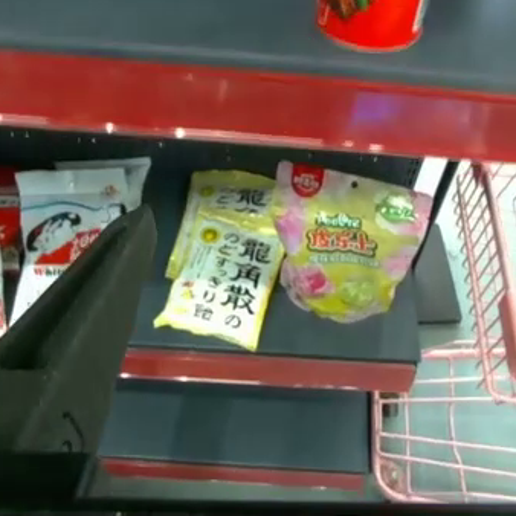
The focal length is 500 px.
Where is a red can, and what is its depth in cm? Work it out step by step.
Pixel: (377, 6)
Opposite edges: (318, 9), (422, 9)
Size in pixels = 422 - 318 = 104 px
Real size ~ 5.8 cm
Distance from the camera = focal length * real size / size in pixels = 500 * 5.8 / 104 = 27.9 cm
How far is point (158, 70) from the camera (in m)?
0.273
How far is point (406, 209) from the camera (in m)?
0.528
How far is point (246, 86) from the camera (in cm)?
27.7
